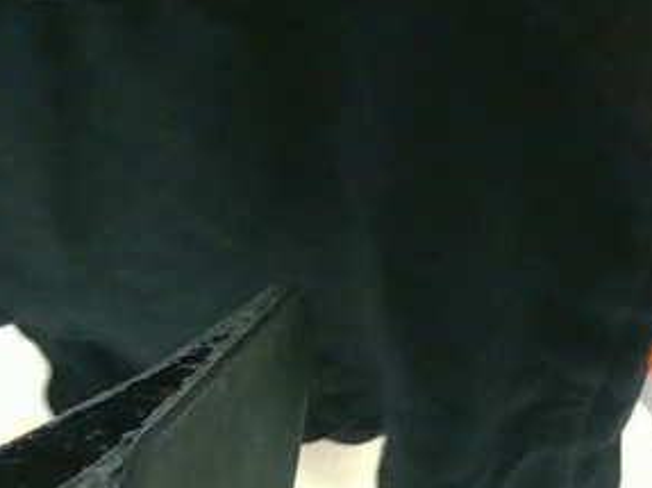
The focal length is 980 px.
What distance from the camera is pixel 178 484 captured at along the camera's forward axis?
9.6 cm

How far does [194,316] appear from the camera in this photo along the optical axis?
0.200 metres

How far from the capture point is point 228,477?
111 millimetres

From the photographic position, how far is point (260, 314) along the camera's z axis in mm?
132

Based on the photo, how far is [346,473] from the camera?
44.5cm
